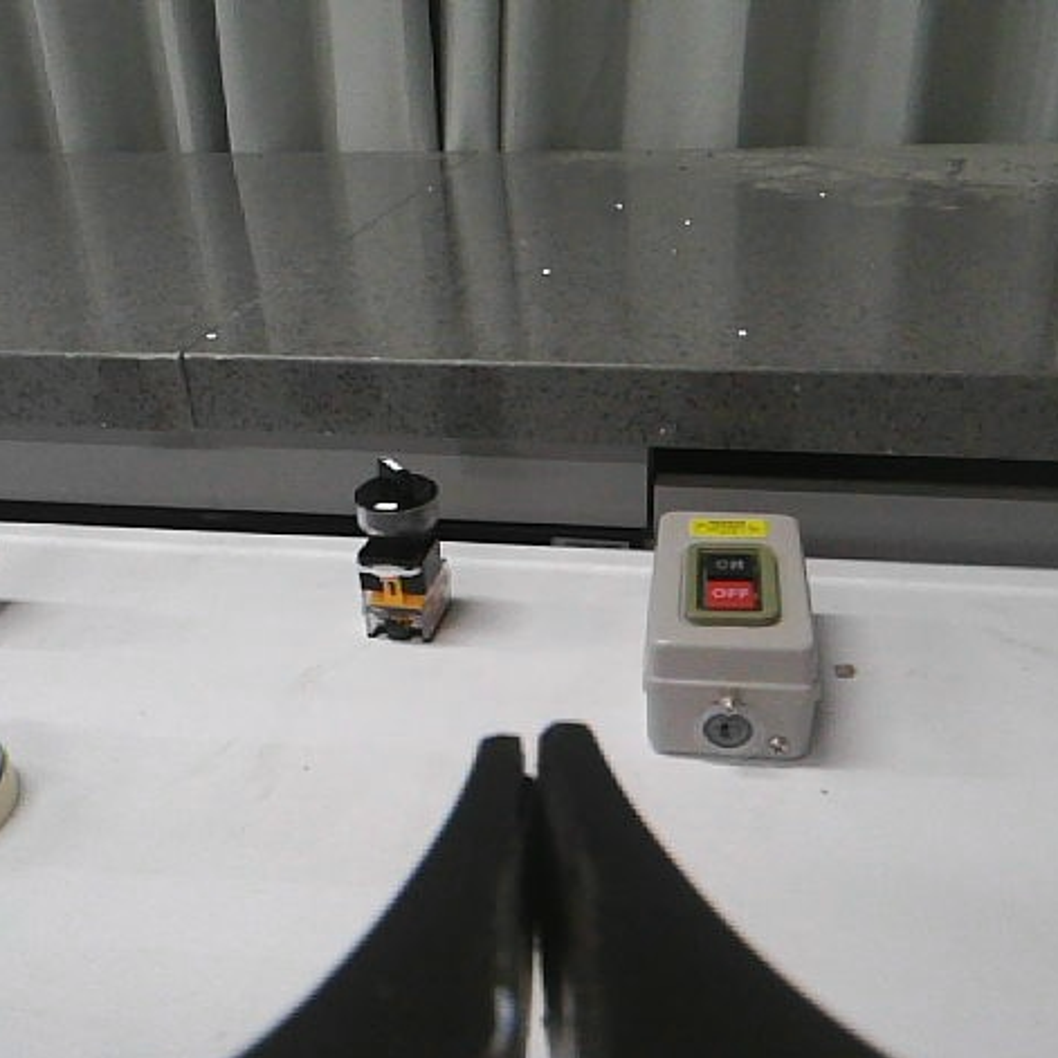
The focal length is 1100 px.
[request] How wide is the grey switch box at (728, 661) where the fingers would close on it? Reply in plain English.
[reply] The grey switch box at (728, 661) is approximately 55 millimeters in width.
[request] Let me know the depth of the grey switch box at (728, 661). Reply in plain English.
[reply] In this image, the depth of the grey switch box at (728, 661) is roughly 373 millimeters.
